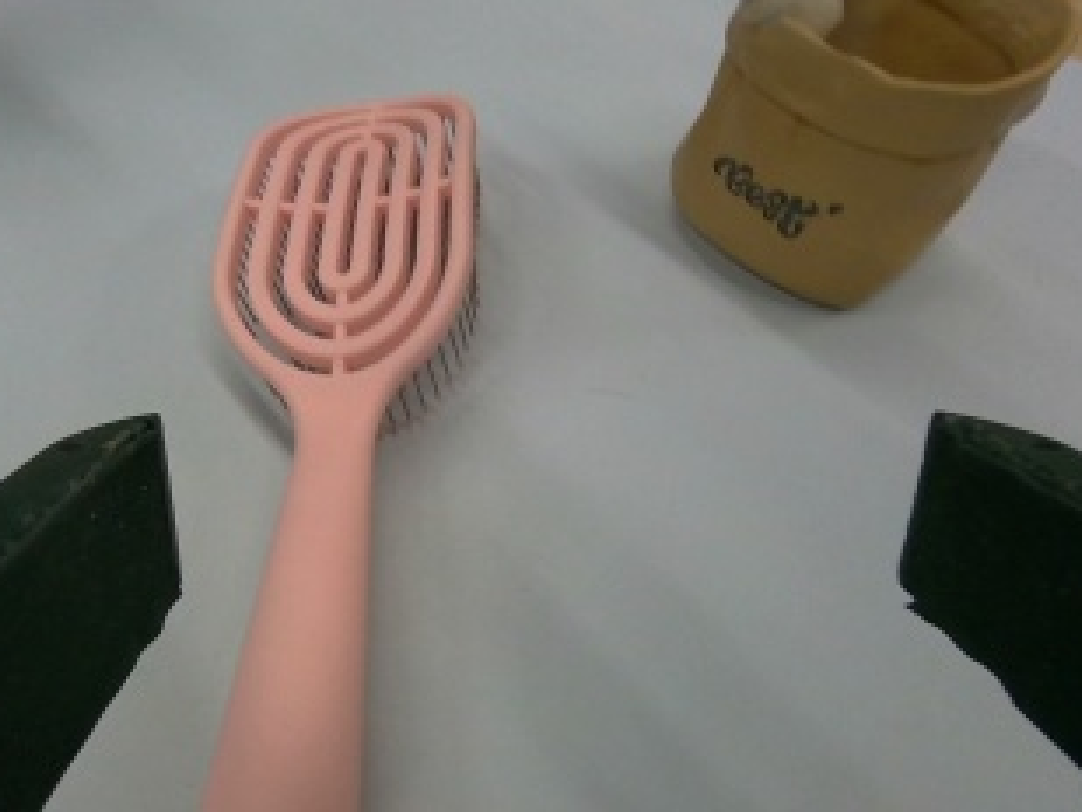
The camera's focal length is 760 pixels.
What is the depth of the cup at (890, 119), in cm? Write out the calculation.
Real span ≈ 7.1 cm
Edges: (761, 22), (976, 184)
Apparent span = sqrt((976 - 761)^2 + (184 - 22)^2) = 269 px
Depth = focal length * real span / apparent span = 760 * 7.1 / 269 = 20.1 cm
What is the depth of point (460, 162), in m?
0.21
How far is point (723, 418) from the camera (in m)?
0.21
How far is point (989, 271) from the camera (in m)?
0.24
